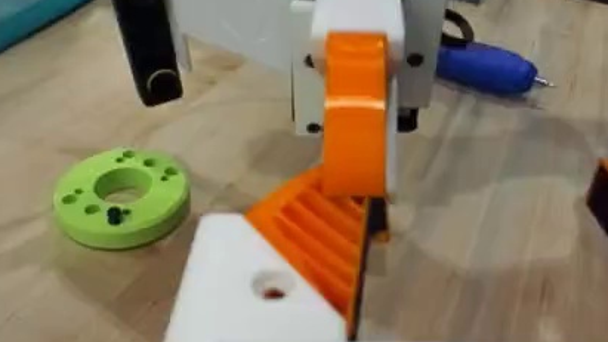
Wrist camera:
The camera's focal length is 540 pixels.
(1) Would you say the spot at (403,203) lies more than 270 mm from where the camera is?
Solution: yes
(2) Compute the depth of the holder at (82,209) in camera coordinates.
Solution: around 36.8 cm
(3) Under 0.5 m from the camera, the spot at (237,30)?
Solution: yes
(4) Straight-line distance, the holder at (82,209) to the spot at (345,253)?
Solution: around 25.5 cm
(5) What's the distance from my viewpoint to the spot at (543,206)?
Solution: around 43.1 cm
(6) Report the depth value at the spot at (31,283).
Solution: around 34.5 cm
